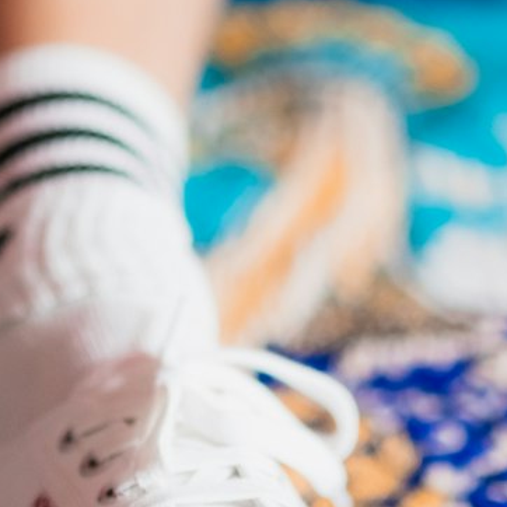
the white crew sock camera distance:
36.1 inches.
